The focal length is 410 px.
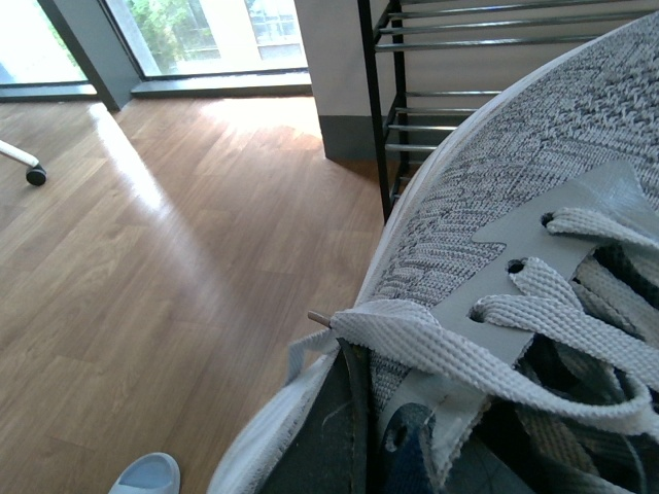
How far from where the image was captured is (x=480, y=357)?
0.216ft

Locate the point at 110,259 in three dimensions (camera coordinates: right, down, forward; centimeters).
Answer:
(-49.0, 1.6, 91.5)

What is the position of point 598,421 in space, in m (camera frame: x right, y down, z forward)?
(0.044, 0.028, 0.067)

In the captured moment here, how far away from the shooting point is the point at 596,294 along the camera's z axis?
3.05 inches

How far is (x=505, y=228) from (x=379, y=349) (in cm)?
4.0

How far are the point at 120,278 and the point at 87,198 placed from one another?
14.68 inches

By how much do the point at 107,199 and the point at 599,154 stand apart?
3.889 feet

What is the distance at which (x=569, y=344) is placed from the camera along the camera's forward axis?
0.069 m

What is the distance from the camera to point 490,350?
71 mm

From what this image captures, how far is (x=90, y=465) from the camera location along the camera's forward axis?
609 mm

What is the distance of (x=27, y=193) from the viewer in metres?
1.164

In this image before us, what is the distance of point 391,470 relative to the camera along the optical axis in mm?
64

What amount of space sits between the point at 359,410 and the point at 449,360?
0.017 metres

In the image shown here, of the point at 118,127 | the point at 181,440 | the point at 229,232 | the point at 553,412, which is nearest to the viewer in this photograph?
the point at 553,412

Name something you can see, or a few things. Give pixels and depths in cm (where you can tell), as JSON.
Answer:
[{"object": "window", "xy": [207, 31]}, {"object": "pale blue slide sandal", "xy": [145, 477]}, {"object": "black caster", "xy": [36, 175], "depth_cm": 118.0}]

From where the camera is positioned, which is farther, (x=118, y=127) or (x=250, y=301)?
(x=118, y=127)

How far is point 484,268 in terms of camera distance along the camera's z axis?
8.4 centimetres

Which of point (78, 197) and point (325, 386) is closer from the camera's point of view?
point (325, 386)
